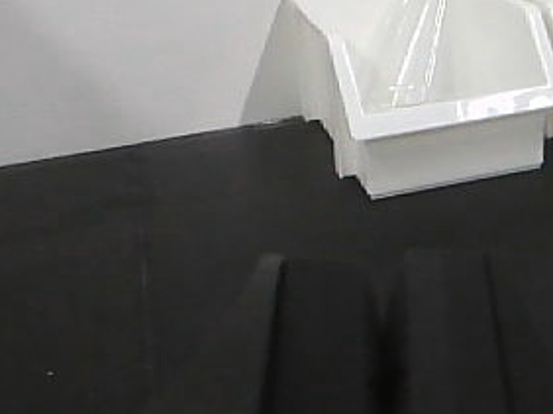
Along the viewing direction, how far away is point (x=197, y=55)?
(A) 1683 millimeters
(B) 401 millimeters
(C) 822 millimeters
(C) 822 millimeters
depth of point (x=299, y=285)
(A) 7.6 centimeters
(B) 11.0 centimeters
(B) 11.0 centimeters
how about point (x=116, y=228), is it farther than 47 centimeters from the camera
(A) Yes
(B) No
(A) Yes
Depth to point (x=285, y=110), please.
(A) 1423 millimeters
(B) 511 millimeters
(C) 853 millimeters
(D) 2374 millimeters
(C) 853 millimeters
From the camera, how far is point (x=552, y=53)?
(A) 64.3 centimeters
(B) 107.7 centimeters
(A) 64.3 centimeters
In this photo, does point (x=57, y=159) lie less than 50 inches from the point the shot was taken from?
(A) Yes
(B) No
(A) Yes
